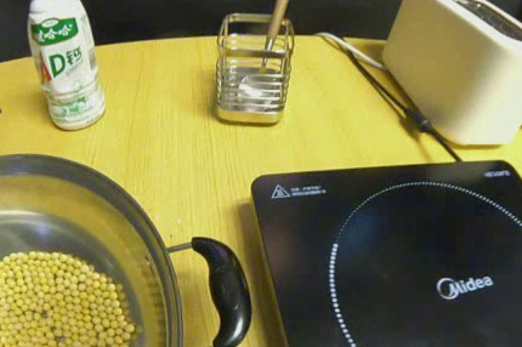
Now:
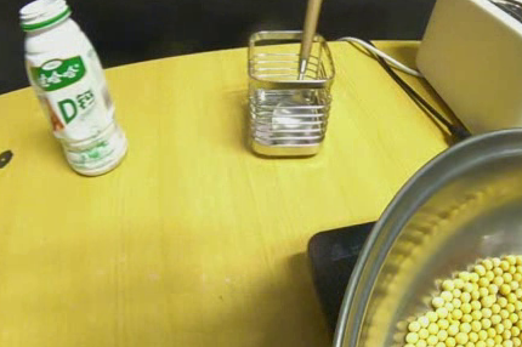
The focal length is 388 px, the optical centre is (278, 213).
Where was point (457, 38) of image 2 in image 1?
[417, 31]
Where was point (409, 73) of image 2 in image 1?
[375, 66]
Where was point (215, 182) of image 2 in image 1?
[179, 142]
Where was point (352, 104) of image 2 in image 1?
[314, 84]
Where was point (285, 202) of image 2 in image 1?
[242, 162]
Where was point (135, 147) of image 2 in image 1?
[112, 107]
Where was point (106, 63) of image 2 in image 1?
[96, 38]
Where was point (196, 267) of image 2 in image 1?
[151, 211]
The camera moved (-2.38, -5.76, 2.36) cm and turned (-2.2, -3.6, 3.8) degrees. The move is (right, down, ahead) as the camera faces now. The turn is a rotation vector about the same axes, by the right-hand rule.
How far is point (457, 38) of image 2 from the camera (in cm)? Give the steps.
In image 1: (417, 31)
Lens distortion: too large to triangulate
Estimated depth ≈ 37.7 cm
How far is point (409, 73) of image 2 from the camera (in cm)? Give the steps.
In image 1: (375, 66)
Lens distortion: too large to triangulate
Estimated depth ≈ 48.4 cm
